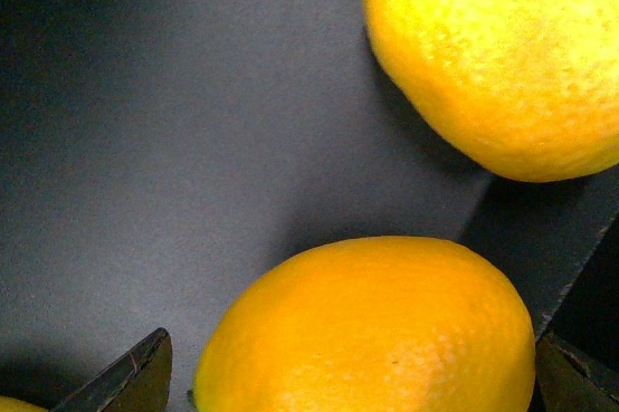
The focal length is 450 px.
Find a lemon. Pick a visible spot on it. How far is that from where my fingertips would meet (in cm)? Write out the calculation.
Where the fingertips would meet: pixel (352, 348), depth: about 10.0 cm
Lemon: pixel (369, 367), depth: about 8.7 cm
Forward = object depth - fingertip depth = 8.7 - 10.0 = -1.3 cm
Right of the fingertips: about 0.2 cm
Down from the fingertips: about 0.1 cm
Straight-line distance = sqrt(forward^2 + right^2 + down^2) = sqrt((-1.3)^2 + 0.2^2 + 0.1^2) = 1.3 cm
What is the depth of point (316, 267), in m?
0.101
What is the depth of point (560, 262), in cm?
13.7
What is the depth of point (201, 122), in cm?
13.9
